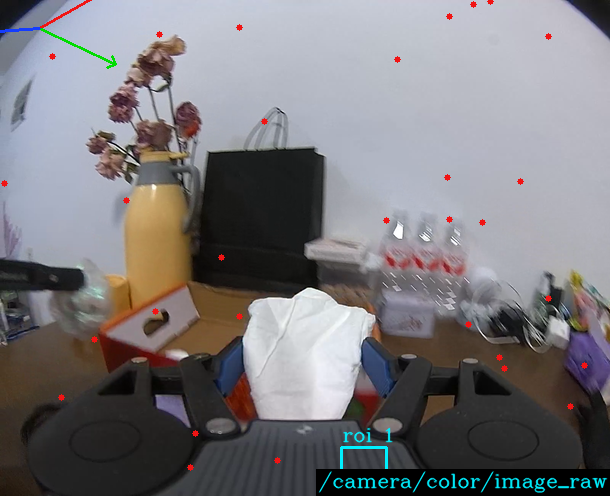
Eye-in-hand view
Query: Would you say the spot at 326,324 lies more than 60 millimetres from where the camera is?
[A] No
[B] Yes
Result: B
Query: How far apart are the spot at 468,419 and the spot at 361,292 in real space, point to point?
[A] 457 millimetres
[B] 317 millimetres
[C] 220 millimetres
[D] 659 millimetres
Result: A
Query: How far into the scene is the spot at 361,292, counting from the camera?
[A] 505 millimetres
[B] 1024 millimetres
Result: A
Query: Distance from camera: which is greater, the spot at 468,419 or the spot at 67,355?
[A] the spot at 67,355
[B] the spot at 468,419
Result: A
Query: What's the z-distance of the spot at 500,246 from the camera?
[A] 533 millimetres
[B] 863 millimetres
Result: A
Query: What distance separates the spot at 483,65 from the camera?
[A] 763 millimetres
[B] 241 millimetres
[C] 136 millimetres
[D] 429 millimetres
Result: D
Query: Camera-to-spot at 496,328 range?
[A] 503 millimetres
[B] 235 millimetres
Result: A
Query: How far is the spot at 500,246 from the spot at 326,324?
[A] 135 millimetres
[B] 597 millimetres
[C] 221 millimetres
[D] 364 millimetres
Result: B
